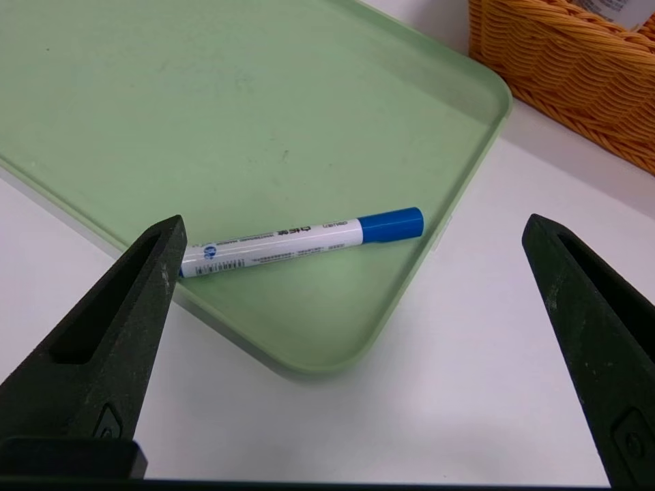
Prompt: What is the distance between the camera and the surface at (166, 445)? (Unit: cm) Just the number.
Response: 20.1

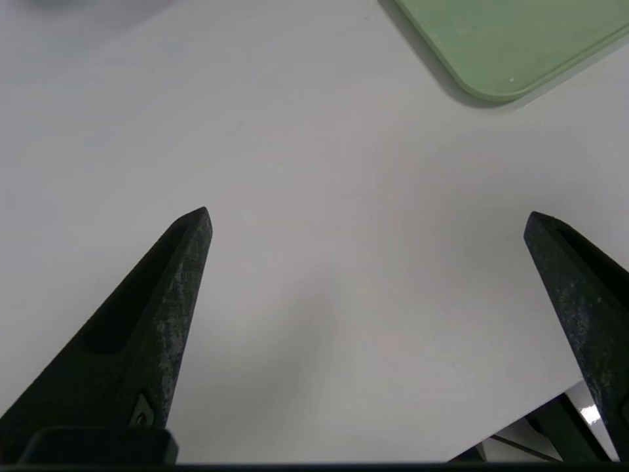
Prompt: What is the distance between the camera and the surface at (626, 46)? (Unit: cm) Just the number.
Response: 27.3

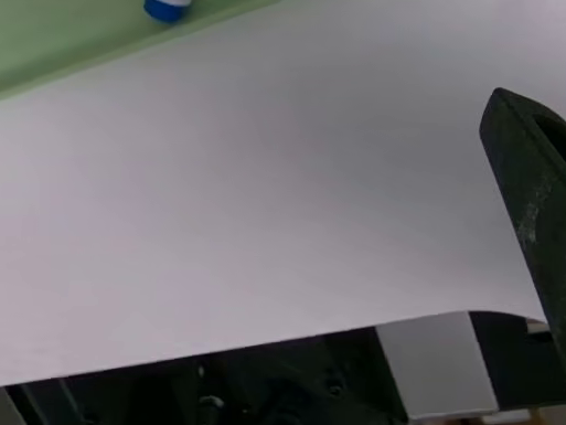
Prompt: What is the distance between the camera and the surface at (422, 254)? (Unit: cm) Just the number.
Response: 28.6

